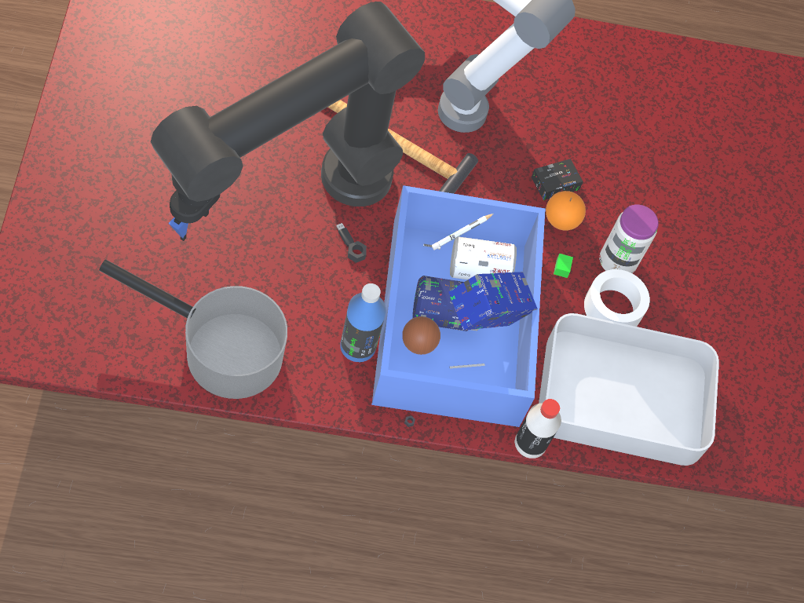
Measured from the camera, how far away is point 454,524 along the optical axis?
9.509 feet

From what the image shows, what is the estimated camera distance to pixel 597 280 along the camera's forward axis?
2.47 m

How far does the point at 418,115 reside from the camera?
2656 mm

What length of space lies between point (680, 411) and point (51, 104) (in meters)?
1.29

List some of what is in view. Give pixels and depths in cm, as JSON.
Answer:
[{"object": "bin", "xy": [631, 389], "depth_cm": 242.5}, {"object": "can", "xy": [480, 257], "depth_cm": 238.8}]

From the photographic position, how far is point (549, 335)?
8.063 feet

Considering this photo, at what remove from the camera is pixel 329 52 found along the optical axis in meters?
2.19

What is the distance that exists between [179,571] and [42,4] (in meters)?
1.52

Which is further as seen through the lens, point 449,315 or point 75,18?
point 75,18

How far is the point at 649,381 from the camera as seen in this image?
243.7cm

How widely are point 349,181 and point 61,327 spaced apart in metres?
0.58

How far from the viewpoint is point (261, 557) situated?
2806 mm

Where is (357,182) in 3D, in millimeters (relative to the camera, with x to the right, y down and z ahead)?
(-80, -215, 2450)

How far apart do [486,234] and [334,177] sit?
302mm

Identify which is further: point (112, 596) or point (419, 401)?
point (112, 596)

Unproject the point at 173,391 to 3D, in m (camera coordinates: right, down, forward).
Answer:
(-0.389, 0.153, 2.304)

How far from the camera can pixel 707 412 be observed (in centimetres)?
238.9

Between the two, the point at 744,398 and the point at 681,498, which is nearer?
the point at 744,398
